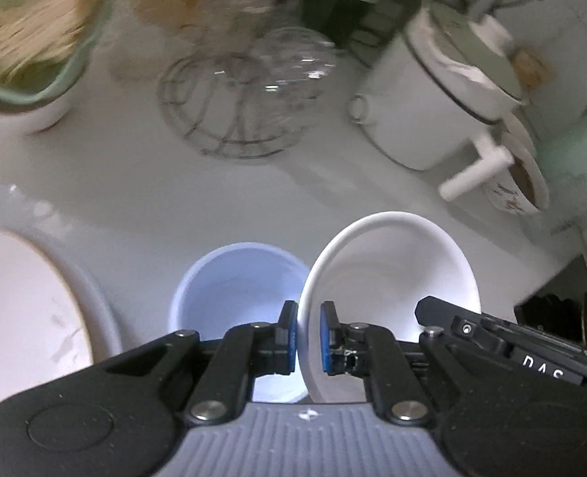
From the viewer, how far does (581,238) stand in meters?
0.687

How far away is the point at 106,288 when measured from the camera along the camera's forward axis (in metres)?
0.244

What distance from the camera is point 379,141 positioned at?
417mm

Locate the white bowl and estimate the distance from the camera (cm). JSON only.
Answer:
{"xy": [388, 276], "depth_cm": 19.8}

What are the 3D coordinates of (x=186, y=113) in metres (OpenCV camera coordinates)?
(-0.114, -0.131, 0.331)

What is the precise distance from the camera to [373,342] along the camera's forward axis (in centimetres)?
9.6

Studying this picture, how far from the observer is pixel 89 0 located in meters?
0.159

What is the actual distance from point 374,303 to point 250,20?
273 millimetres

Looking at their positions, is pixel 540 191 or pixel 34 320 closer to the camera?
pixel 34 320

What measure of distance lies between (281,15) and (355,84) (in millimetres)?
189

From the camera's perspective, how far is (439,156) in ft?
1.337

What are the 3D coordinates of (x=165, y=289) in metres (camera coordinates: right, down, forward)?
(-0.105, 0.042, 0.264)

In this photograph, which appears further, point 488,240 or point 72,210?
point 488,240

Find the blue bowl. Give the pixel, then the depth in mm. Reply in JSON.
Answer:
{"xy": [233, 290], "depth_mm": 279}

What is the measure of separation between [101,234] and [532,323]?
0.582m

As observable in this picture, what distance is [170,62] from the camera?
1.108 ft

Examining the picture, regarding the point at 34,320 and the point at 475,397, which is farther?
the point at 34,320

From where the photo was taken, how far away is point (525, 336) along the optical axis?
0.382 ft

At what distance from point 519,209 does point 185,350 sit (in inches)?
21.46
